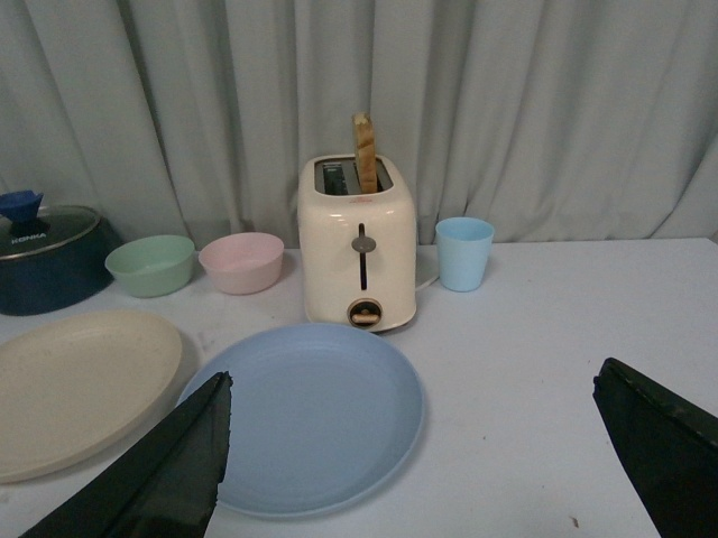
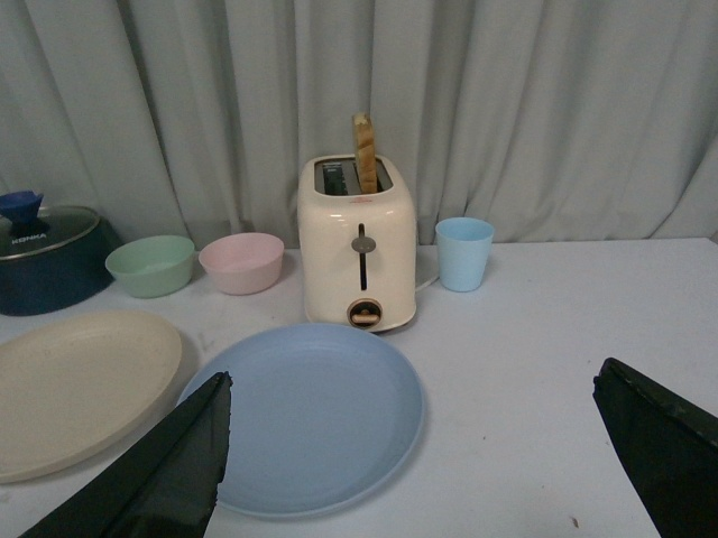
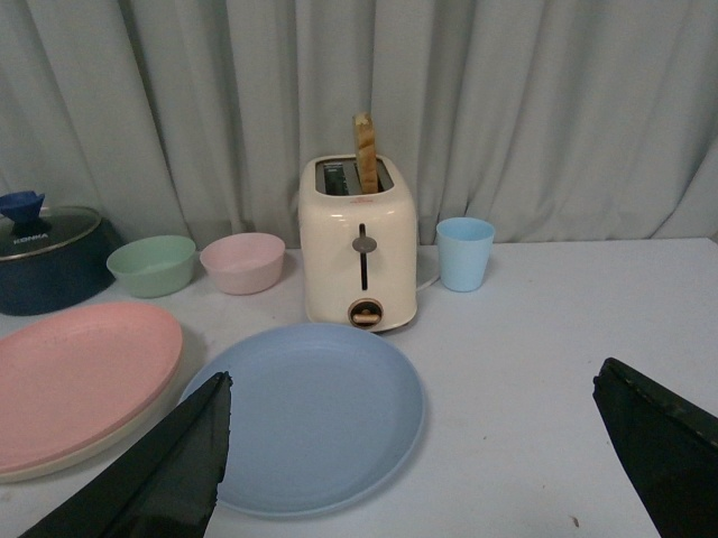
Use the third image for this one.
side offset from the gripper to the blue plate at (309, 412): 2.2 inches to the left
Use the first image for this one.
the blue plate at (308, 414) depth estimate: 16.7 inches
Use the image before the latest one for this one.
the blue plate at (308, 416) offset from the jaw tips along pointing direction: 8.8 inches
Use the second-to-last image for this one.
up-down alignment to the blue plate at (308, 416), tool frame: 10.2 inches down
